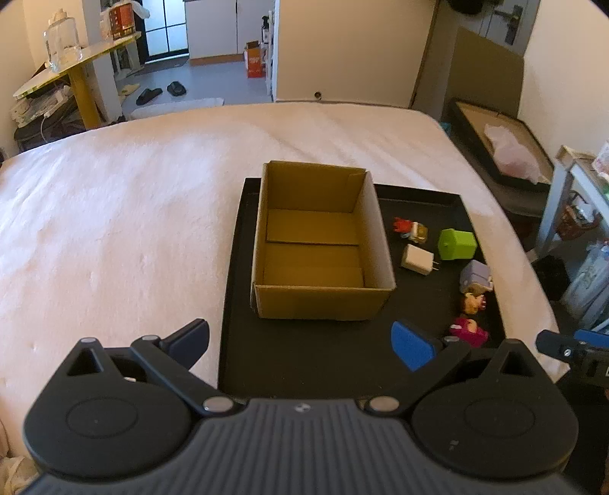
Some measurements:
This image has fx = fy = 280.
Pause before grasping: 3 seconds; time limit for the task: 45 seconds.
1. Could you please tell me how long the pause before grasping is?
3 seconds
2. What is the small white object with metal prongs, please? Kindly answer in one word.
Charger
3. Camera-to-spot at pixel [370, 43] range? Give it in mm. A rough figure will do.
1226mm
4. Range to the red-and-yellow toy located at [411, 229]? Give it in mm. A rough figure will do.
415mm
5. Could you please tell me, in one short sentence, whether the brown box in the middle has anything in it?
The brown box is empty.
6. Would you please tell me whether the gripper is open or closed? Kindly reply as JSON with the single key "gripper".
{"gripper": "open"}
